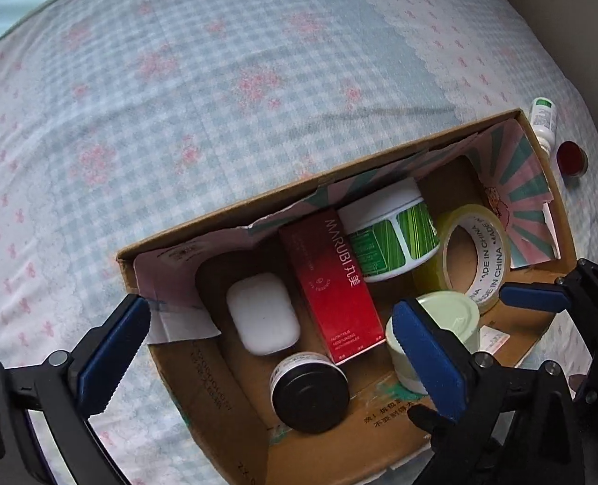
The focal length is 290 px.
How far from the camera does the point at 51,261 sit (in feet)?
0.632

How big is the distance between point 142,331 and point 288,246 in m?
0.111

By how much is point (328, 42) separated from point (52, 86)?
325mm

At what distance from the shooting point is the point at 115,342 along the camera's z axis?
8.0 centimetres

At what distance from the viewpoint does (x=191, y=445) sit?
0.196 metres

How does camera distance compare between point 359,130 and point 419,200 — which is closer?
point 419,200

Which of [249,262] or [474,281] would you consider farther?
[474,281]

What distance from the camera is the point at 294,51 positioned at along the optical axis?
24.5 centimetres

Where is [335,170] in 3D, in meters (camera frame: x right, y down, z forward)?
(0.018, -0.035, 0.136)

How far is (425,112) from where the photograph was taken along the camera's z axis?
0.261 m

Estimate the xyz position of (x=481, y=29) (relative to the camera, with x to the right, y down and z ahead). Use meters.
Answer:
(0.316, -0.337, 0.304)

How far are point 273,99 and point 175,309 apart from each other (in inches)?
7.66

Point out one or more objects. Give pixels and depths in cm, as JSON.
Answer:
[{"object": "bed", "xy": [179, 94], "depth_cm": 22.5}]

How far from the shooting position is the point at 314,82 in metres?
0.244

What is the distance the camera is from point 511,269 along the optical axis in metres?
0.248

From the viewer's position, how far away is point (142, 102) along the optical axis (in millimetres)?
219

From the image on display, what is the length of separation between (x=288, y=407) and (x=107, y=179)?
0.234m

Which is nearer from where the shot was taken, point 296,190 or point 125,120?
point 296,190
